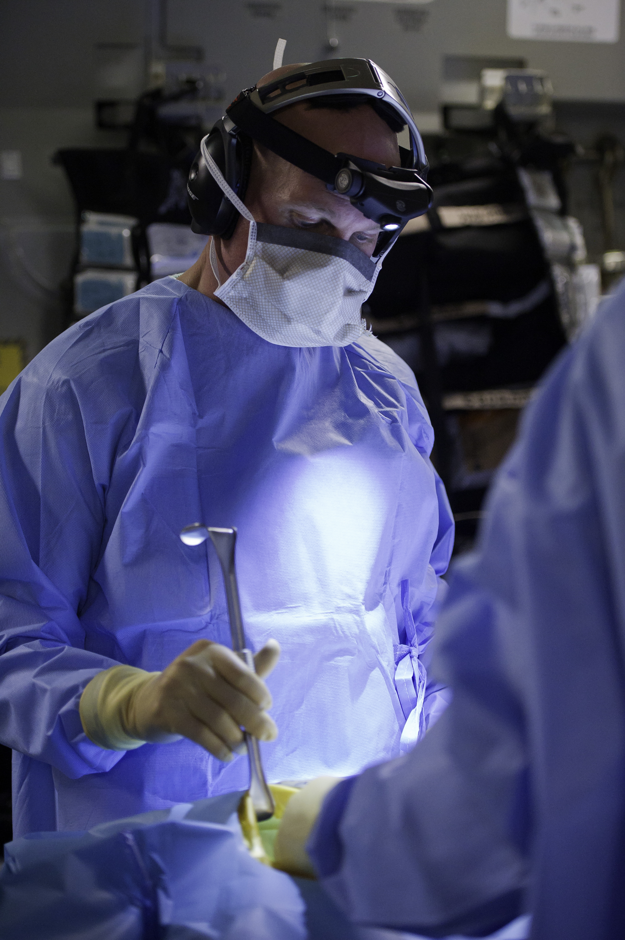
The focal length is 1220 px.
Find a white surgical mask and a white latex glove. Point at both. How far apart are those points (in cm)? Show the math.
White surgical mask: at (296, 282), depth ≈ 109.6 cm
White latex glove: at (183, 700), depth ≈ 88.7 cm
Offset across the image ≈ 34.5 cm
Depth offset = 109.6 − 88.7 = 20.9 cm
Distance = √(offset across the image² + depth offset²) = √(34.5² + 20.9²) = 40.3 cm
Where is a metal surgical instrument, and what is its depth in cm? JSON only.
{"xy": [240, 647], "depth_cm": 88.8}
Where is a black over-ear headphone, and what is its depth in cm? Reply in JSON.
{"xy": [209, 189], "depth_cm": 110.9}
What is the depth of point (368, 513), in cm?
112.1
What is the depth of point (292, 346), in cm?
114.1
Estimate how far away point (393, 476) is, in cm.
115.5
